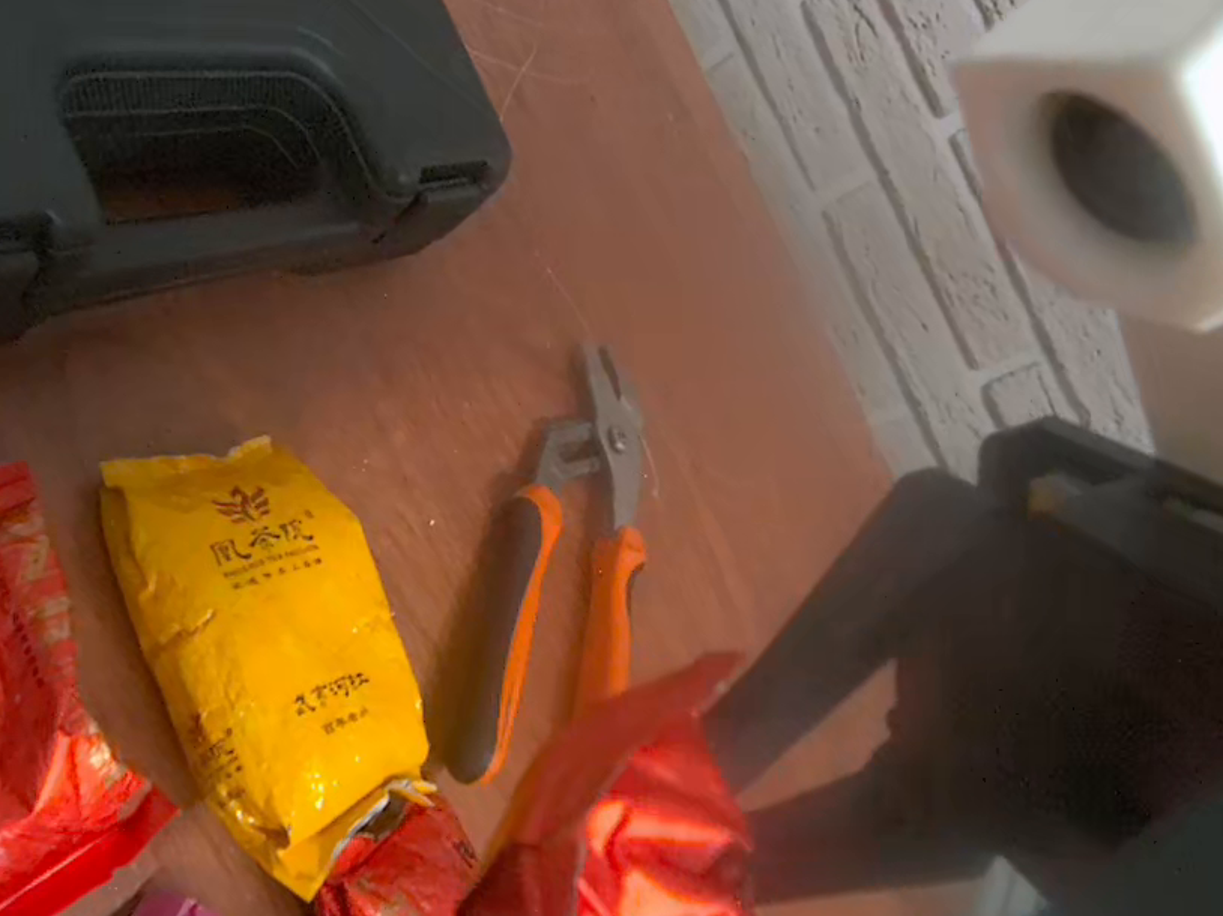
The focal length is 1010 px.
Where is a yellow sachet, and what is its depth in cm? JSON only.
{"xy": [250, 583], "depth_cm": 25.4}
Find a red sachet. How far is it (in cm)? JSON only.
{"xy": [30, 814], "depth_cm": 20.8}
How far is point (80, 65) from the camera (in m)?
0.235
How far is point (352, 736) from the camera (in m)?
0.258
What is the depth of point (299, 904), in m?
0.269
